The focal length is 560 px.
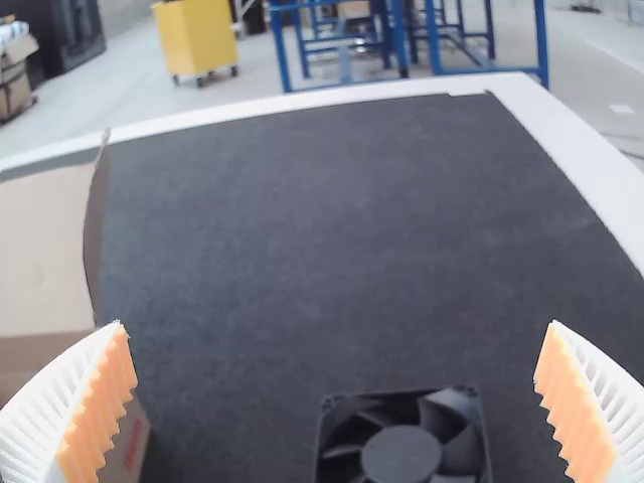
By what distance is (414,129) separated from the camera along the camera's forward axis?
0.788 m

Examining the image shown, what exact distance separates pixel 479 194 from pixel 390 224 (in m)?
0.112

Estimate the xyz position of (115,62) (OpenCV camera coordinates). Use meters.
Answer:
(-2.859, -2.545, 6.479)

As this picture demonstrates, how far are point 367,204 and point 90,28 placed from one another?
7.746 meters

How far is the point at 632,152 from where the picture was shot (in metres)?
2.693

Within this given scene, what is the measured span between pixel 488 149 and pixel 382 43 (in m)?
4.091

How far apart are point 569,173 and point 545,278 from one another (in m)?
0.235

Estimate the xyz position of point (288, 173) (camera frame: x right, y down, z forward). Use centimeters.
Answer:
(-5.3, -10.2, 70.3)

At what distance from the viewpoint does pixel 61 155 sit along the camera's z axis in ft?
3.290

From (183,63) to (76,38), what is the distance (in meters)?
3.129

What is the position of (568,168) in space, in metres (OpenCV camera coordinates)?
(0.295, -0.105, 0.622)

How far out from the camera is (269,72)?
475.8 cm

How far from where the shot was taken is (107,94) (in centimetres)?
521.7

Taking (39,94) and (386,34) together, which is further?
(39,94)

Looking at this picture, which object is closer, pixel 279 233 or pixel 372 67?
pixel 279 233

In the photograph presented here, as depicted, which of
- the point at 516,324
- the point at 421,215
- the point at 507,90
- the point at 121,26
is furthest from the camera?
the point at 121,26

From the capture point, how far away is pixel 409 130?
0.787 meters

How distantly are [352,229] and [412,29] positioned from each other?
4.366 metres

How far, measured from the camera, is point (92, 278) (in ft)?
1.069

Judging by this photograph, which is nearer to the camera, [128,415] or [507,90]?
[128,415]

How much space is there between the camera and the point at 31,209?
34.7 cm

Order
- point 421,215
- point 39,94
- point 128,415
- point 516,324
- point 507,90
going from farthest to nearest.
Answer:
point 39,94, point 507,90, point 421,215, point 516,324, point 128,415

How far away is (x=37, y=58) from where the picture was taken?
20.498ft
